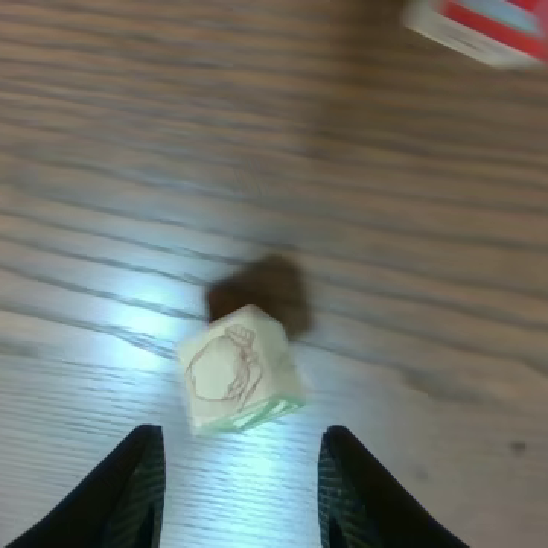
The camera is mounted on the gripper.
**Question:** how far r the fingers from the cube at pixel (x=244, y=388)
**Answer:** 0.056 m

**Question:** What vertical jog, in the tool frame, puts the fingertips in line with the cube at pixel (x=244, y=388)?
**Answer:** down 0.026 m

